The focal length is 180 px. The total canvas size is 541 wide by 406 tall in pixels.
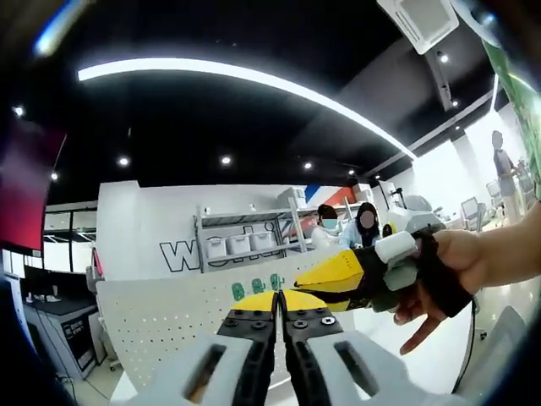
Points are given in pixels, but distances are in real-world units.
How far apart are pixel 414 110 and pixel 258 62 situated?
3.227 metres

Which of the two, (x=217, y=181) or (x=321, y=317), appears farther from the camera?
(x=217, y=181)

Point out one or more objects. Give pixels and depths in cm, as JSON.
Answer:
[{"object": "white perforated mounting plate", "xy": [161, 318], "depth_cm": 26.6}]

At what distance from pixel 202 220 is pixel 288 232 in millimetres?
1654

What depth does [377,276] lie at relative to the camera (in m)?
0.107

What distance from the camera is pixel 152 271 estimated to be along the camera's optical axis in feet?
6.632

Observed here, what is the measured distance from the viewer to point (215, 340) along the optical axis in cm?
5.2

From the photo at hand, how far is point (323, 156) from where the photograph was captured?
3803 mm

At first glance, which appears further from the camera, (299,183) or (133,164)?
(299,183)

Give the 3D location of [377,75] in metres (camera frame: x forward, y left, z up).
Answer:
(1.710, -1.461, 1.875)

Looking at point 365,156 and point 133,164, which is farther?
point 365,156

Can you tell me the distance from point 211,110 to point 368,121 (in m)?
2.225

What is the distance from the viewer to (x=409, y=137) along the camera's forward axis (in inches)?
130.49

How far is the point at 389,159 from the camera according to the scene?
4.408 m

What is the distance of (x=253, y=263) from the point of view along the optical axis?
2.887 metres

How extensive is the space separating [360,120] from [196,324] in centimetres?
271.4

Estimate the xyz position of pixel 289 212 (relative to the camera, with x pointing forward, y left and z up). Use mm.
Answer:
(3039, -247, -93)

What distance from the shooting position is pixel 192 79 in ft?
4.973
